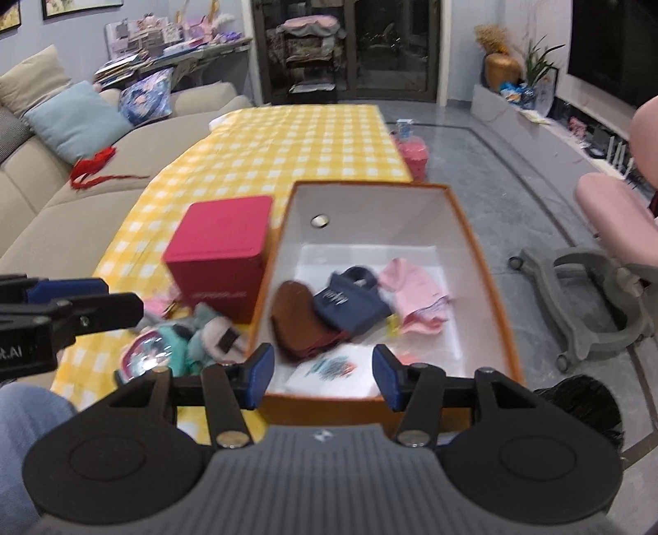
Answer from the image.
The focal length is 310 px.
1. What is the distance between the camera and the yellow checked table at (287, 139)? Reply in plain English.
About 78.3 cm.
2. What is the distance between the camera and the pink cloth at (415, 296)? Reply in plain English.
About 36.3 cm.
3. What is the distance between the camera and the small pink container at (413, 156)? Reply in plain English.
About 125.8 cm.
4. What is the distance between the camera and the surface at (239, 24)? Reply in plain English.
About 186.9 cm.
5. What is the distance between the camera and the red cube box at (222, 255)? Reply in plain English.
About 29.5 cm.
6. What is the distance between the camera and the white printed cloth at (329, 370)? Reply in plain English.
About 27.9 cm.
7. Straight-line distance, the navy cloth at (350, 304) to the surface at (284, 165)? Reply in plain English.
I get 45.2 cm.
